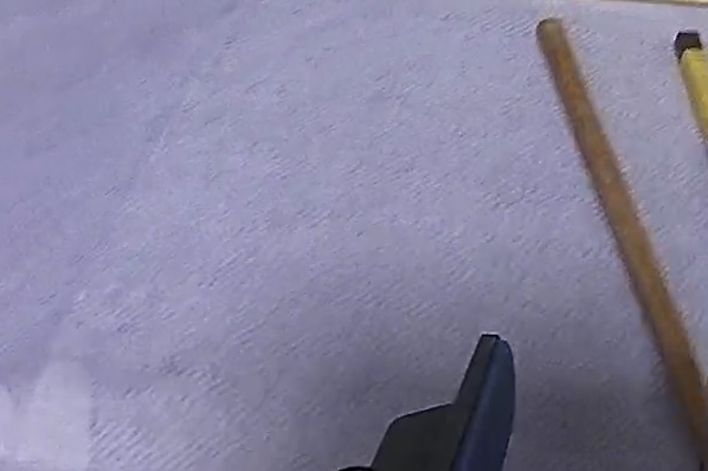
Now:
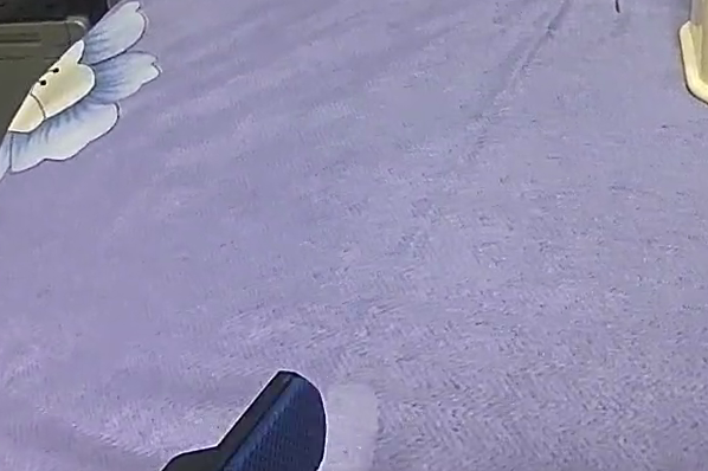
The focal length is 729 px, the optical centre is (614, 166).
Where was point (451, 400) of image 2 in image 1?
[169, 381]
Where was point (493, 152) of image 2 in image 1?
[242, 53]
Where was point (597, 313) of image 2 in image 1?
[337, 265]
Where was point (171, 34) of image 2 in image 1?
out of view
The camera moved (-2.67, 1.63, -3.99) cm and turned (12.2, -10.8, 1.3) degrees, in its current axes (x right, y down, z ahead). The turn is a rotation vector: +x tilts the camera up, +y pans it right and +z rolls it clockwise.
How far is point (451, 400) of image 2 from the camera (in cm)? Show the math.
Match in image 1: (169, 381)
Lens distortion: too large to triangulate
Estimated depth ~ 16.6 cm
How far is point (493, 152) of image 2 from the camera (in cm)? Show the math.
Match in image 1: (242, 53)
Lens distortion: too large to triangulate
Estimated depth ~ 23.9 cm
